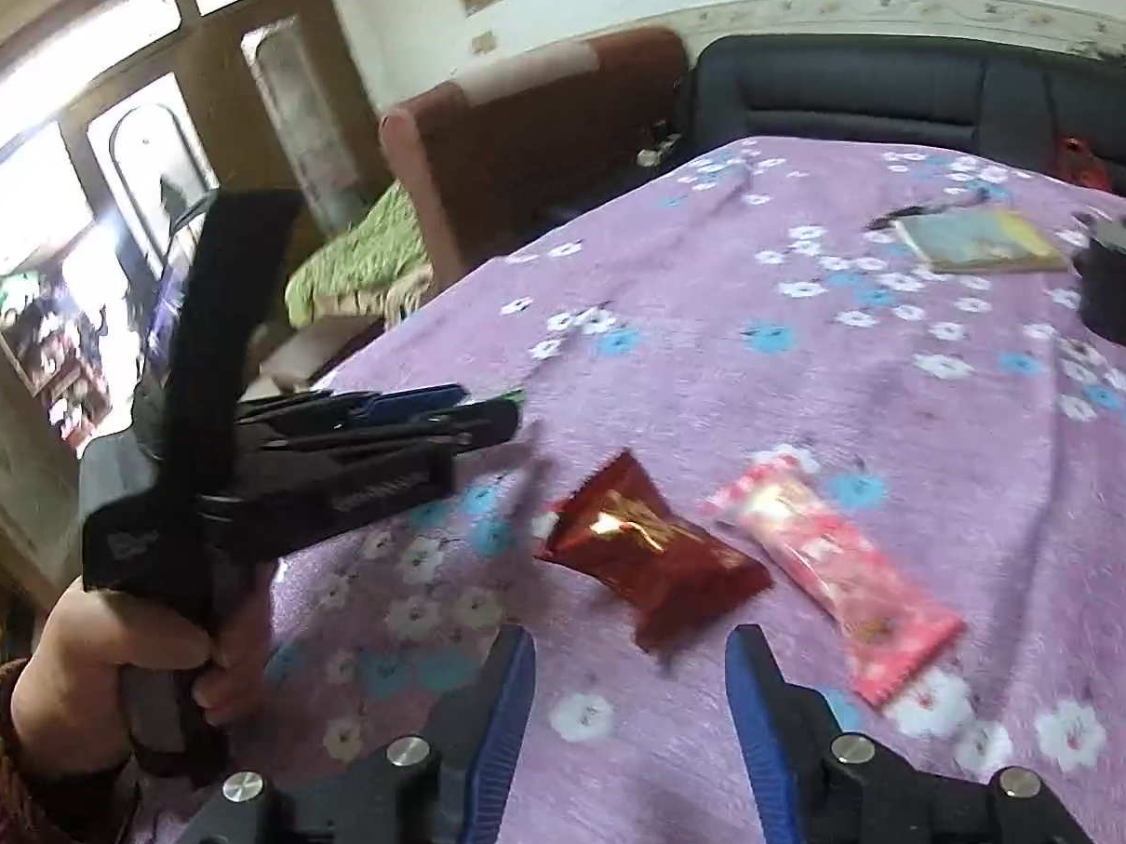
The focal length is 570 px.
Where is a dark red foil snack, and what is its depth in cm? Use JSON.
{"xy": [650, 554], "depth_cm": 17.1}
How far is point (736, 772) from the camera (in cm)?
14.4
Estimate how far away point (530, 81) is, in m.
1.130
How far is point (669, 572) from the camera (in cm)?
16.6
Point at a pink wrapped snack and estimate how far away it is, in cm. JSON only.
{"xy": [832, 571], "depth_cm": 16.1}
